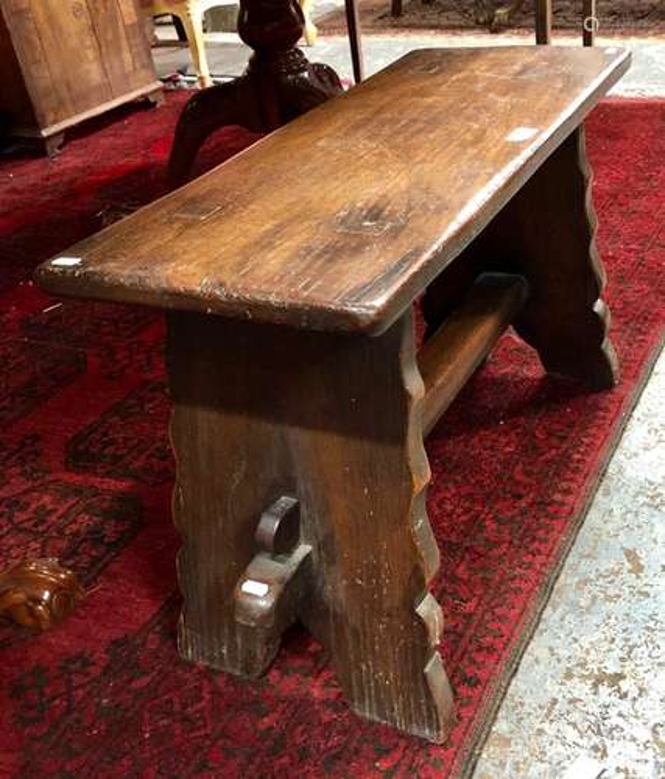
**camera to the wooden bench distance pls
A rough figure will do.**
about 1.6 metres

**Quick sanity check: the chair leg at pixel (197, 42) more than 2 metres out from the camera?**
yep

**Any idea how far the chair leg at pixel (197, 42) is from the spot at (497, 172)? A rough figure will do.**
about 2.8 metres

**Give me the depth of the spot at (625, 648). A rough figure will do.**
about 1.8 metres

